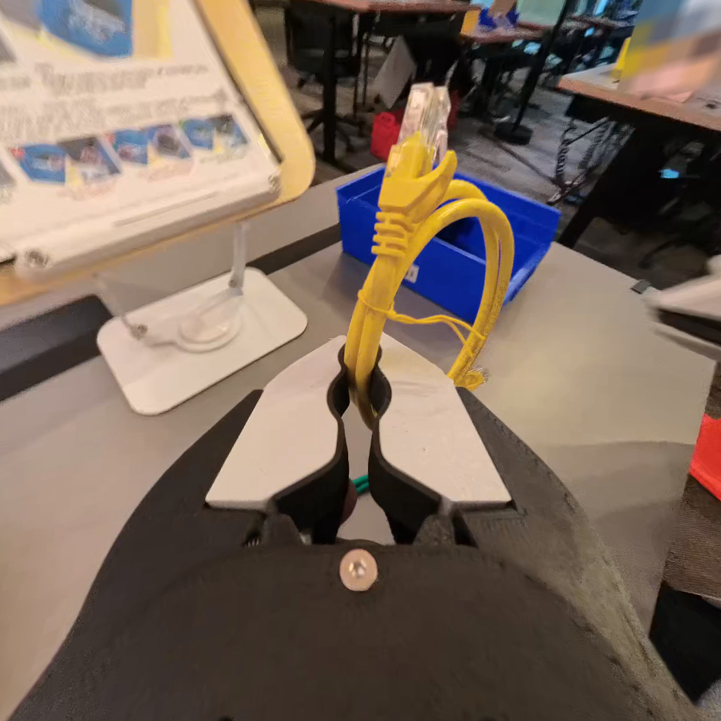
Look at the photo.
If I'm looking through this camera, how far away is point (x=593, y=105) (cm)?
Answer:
Maybe 126.4 cm.
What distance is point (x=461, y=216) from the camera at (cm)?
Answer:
Roughly 8.8 cm.
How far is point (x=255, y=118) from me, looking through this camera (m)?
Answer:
0.296 m or so.
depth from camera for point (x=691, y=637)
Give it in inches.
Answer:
Close to 10.6 in.
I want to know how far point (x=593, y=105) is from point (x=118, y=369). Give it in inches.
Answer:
That's roughly 74.4 in.
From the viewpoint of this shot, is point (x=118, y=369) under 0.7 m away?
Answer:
yes
